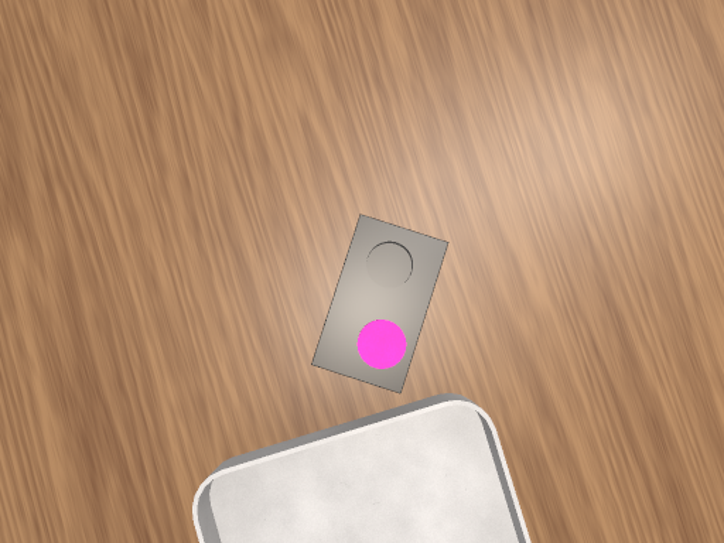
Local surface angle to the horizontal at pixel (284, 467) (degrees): 0
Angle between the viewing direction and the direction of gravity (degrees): 4
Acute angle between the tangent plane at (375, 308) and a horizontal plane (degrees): 0
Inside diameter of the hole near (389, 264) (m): 0.024
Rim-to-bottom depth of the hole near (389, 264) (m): 0.009
